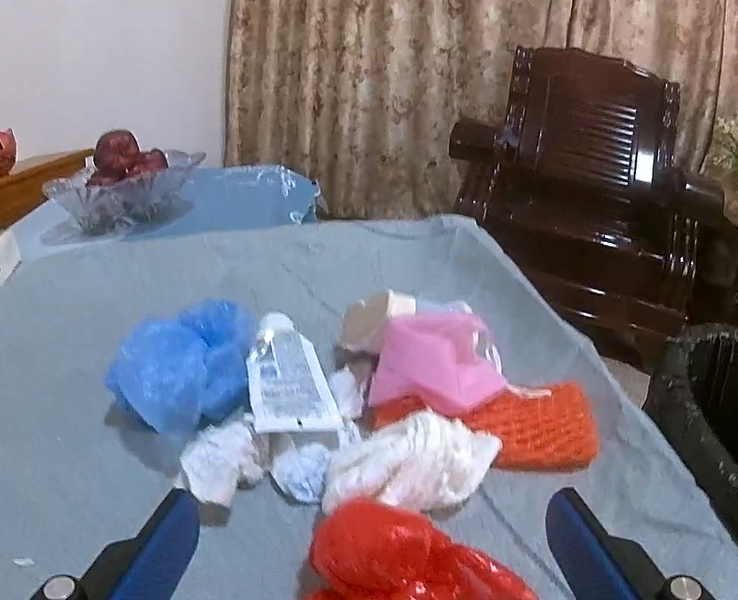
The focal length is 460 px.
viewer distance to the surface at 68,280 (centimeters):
44.2
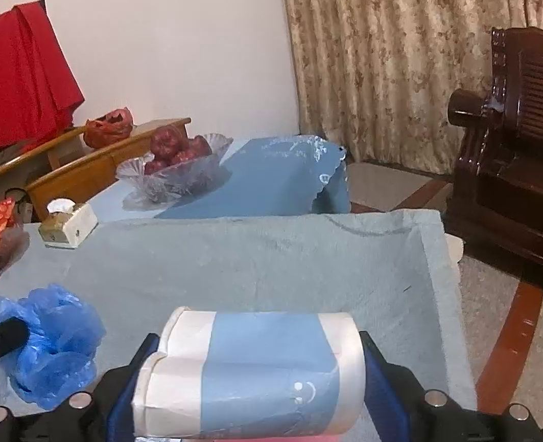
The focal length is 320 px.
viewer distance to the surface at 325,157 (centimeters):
91.4
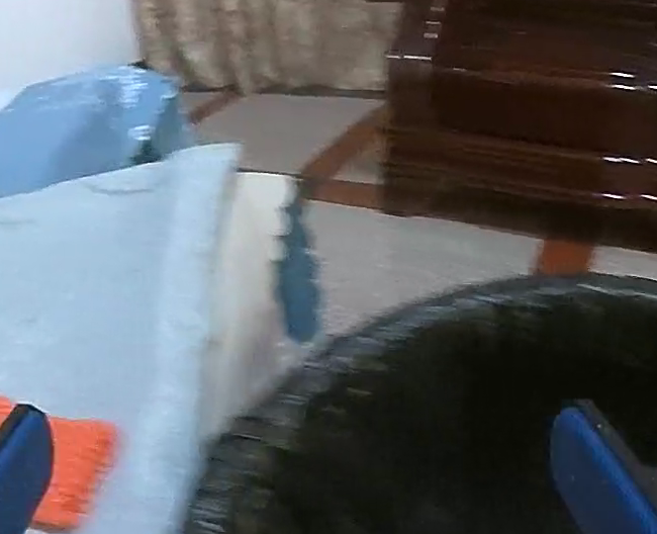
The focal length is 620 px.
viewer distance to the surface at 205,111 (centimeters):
234.0
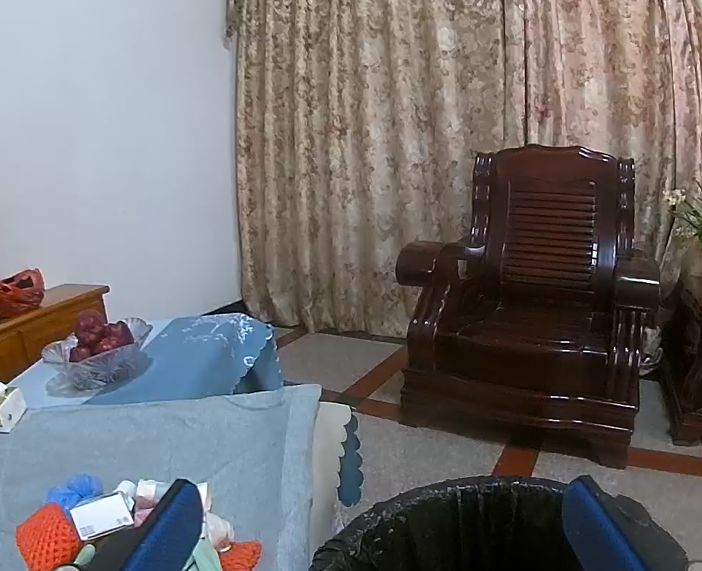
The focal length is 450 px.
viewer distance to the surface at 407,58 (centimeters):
210.7
